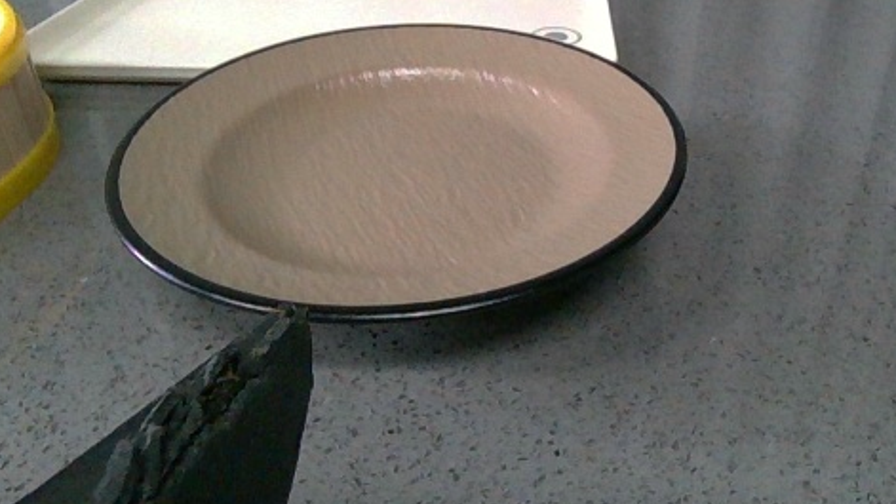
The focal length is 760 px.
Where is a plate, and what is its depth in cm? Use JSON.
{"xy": [377, 170], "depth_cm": 33.1}
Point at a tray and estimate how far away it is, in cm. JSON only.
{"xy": [200, 6], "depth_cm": 57.0}
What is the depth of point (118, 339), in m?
0.270
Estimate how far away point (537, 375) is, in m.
0.257
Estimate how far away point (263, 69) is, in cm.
35.5
